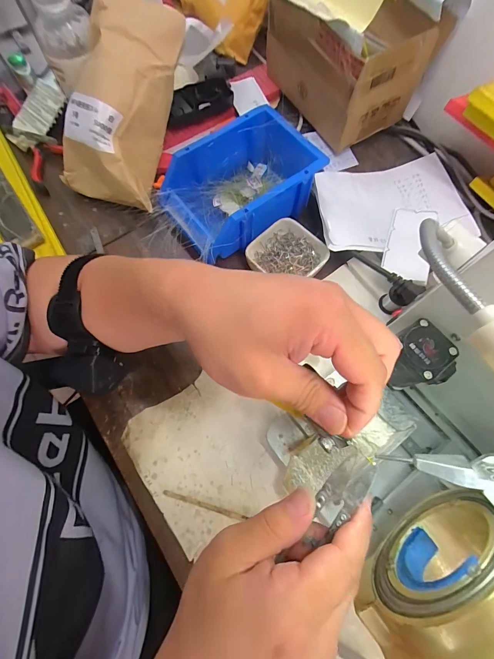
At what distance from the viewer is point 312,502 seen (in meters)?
0.187

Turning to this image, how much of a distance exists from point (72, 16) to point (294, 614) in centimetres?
59.4

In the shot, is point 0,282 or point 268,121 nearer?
point 0,282

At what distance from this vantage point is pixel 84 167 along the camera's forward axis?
404mm

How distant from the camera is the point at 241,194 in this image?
1.357 feet

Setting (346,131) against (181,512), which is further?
(346,131)

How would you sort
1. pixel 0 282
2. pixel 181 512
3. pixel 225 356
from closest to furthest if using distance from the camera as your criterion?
1. pixel 225 356
2. pixel 0 282
3. pixel 181 512

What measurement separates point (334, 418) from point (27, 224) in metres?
0.447

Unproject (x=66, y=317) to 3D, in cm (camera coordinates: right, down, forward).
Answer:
(-14.9, -1.0, 25.4)

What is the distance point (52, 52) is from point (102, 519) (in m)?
0.559

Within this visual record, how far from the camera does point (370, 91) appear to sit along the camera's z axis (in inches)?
14.77

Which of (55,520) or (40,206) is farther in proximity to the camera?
(40,206)

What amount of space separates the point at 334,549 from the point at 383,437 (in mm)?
158

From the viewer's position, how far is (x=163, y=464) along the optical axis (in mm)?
323

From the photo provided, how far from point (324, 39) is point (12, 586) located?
596 mm

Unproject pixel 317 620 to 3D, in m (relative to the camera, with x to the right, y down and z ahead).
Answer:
(0.035, 0.144, 0.152)

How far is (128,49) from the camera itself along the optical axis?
33.6 centimetres

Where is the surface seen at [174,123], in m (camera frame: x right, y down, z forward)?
(-0.108, -0.307, 0.458)

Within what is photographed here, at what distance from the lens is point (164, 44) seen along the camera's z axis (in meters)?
0.371

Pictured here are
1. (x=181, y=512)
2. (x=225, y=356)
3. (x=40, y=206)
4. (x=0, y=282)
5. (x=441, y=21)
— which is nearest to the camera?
(x=225, y=356)

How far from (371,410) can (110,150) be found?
40.2 centimetres

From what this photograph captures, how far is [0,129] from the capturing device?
474 mm

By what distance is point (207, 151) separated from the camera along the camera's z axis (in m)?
0.373
